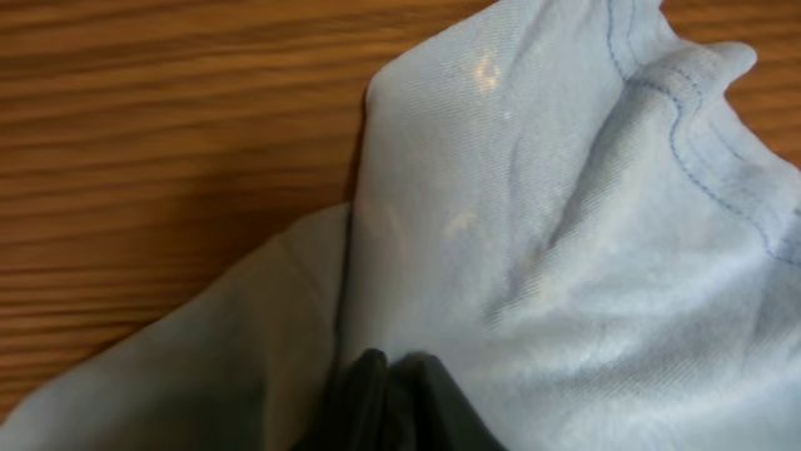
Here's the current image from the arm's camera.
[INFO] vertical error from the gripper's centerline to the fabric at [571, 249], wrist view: 2 cm up
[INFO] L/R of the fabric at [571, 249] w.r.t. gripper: right
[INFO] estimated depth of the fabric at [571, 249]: 11 cm
